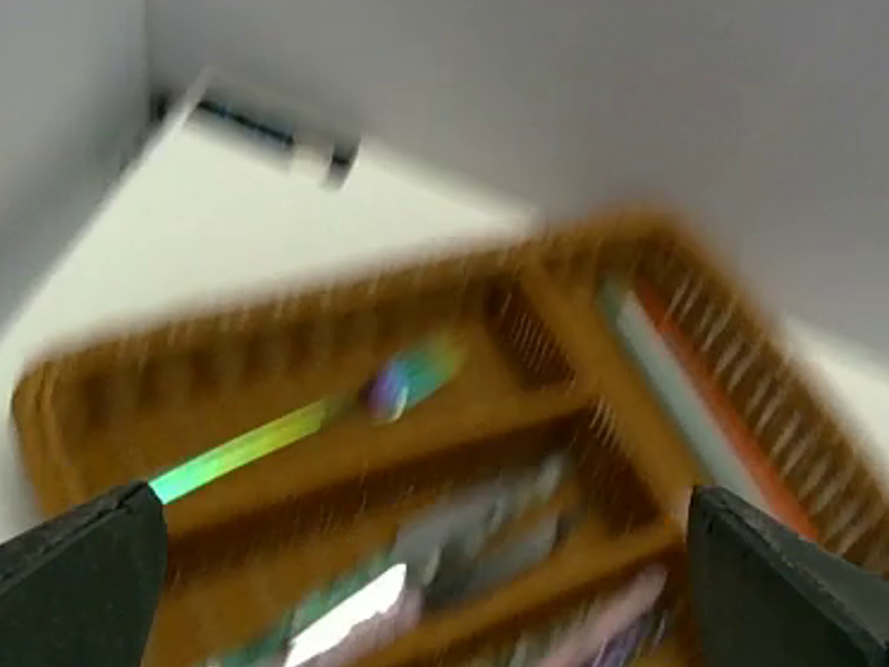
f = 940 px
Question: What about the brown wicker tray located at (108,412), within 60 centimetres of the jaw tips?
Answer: yes

